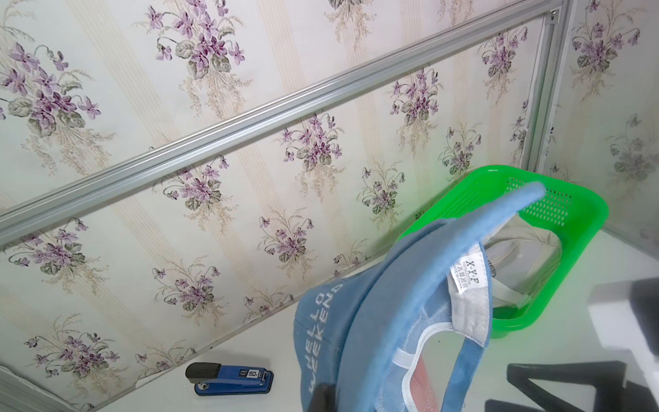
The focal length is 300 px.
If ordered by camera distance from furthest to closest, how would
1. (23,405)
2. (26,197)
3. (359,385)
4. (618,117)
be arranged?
(618,117), (23,405), (26,197), (359,385)

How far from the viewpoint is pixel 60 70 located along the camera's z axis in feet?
1.349

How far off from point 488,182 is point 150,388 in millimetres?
843

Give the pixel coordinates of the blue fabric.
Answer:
(385, 332)

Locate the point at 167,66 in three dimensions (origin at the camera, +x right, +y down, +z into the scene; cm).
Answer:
(-22.6, -18.2, 45.3)

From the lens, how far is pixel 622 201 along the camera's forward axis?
0.655 m

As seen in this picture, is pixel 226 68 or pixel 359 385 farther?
pixel 226 68

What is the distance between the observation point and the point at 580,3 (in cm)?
60.4

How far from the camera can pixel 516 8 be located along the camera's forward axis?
0.583 m

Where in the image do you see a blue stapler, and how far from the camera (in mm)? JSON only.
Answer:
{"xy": [230, 379], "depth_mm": 537}

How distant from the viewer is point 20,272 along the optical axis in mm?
496

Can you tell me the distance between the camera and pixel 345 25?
51.7 centimetres

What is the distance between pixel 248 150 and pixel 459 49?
0.453 meters

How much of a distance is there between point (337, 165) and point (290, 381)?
0.396 metres

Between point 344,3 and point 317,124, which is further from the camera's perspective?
point 317,124

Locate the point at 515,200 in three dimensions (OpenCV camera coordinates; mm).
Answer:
(54, -1, 85)

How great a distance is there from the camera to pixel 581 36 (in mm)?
621

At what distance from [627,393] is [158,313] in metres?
0.691

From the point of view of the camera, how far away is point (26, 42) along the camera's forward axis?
0.389 meters
